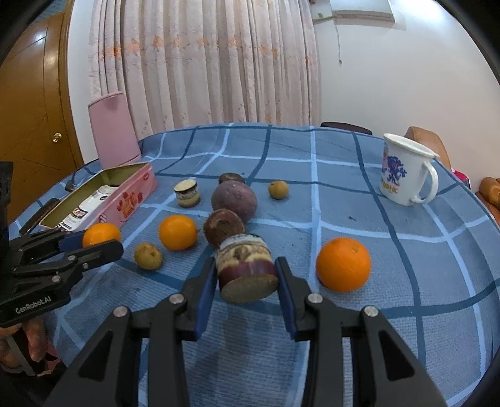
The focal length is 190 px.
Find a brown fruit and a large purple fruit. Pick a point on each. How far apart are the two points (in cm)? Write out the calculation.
Brown fruit: at (223, 227), depth ≈ 17.6 cm
Large purple fruit: at (234, 197), depth ≈ 19.1 cm
Gap across the image ≈ 3.0 cm
Depth gap = 19.1 − 17.6 = 1.5 cm
Straight-line distance = √(gap across the image² + depth gap²) = √(3.0² + 1.5²) = 3.4 cm
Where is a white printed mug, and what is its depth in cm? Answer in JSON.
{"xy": [403, 169], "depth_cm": 19.9}
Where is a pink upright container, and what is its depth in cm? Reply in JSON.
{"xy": [114, 131], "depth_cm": 40.0}
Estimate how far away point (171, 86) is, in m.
0.979
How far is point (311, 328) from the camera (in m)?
0.063
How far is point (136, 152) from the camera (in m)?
0.484
